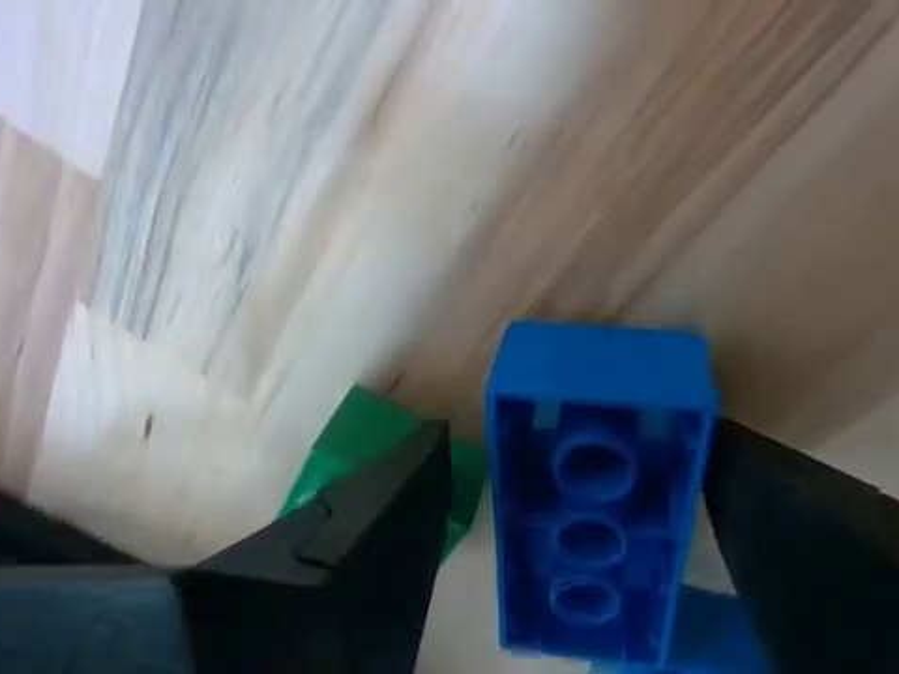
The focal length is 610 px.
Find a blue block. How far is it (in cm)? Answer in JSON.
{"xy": [600, 392], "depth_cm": 8.7}
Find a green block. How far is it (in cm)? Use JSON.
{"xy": [368, 427], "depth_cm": 11.7}
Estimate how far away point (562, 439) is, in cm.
9.2
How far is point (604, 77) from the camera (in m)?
0.086
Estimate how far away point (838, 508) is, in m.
0.070
